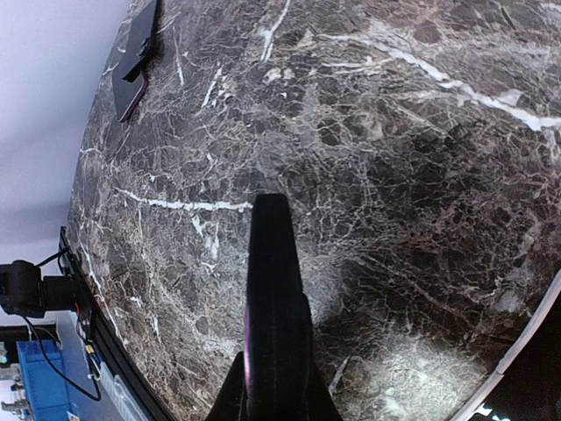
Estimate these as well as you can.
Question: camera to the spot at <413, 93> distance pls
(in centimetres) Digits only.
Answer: 13.9

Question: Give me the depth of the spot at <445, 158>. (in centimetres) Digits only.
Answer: 12.8

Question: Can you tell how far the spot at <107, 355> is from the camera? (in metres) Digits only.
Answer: 0.362

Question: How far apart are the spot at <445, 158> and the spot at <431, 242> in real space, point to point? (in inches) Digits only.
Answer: 1.6

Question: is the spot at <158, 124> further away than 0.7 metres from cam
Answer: no

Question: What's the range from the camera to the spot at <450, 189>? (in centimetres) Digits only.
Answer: 12.6

